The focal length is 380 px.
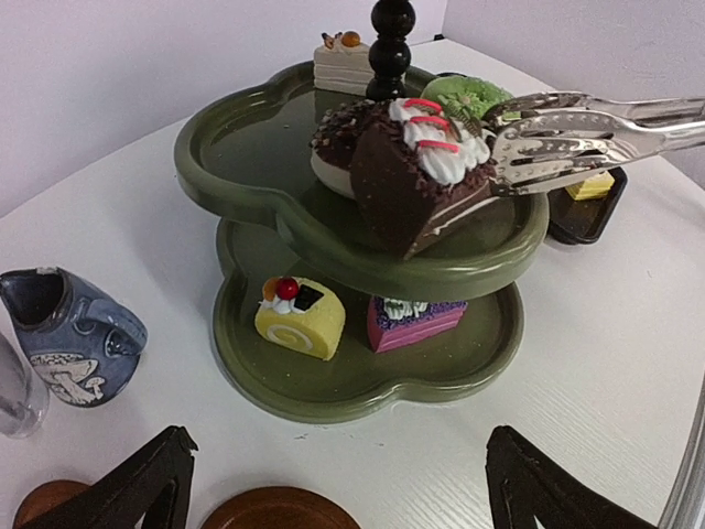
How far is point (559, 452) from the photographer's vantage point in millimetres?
224

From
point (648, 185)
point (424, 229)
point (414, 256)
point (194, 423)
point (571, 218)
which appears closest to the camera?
point (424, 229)

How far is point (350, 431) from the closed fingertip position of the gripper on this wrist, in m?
0.157

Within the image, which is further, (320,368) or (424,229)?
(320,368)

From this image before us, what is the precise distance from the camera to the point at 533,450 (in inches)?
3.00

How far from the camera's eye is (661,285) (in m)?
0.331

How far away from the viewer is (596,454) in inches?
8.67

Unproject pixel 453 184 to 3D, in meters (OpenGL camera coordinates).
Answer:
(0.034, 0.022, -0.110)

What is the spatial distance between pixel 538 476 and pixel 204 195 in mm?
171

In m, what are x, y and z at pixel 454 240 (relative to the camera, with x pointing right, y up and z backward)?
(0.048, 0.007, -0.157)

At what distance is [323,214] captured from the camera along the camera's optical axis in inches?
6.58

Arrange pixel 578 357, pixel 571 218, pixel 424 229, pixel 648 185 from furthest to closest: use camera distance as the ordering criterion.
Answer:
pixel 648 185
pixel 571 218
pixel 578 357
pixel 424 229

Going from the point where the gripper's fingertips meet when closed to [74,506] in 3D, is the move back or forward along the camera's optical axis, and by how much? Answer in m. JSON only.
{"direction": "back", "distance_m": 0.043}

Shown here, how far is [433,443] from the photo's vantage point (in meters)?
0.232

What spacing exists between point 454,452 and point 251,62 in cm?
56.8

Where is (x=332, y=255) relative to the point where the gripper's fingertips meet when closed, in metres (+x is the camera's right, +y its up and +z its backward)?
(-0.004, 0.054, -0.053)

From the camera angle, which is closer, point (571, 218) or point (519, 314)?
point (519, 314)

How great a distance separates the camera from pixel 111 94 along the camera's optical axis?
15.56 inches

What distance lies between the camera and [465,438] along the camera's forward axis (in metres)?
0.234

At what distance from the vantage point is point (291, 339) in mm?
256

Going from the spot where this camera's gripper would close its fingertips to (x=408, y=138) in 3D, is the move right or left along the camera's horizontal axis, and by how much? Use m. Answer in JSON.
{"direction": "right", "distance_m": 0.021}

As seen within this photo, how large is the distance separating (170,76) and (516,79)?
0.634m

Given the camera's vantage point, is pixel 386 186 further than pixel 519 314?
No

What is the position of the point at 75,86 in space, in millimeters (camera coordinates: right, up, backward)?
(-330, 211, -352)

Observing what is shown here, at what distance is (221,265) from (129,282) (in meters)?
0.092

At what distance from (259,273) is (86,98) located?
34.0 cm

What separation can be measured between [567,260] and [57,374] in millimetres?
459
